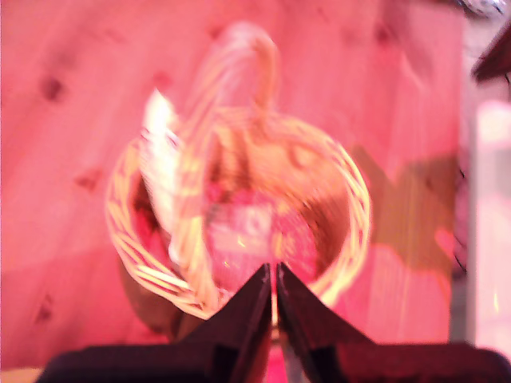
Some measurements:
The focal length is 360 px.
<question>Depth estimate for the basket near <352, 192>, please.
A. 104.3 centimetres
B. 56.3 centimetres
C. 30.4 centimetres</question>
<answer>C</answer>
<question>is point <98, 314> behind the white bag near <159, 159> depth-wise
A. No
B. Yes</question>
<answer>B</answer>
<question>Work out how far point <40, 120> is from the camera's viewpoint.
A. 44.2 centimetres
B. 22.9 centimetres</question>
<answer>A</answer>
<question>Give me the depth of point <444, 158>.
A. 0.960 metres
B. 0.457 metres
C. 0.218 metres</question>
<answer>B</answer>
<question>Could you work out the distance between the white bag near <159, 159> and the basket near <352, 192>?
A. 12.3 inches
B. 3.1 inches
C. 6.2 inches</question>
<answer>C</answer>
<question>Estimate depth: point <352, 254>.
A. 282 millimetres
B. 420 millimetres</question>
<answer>A</answer>
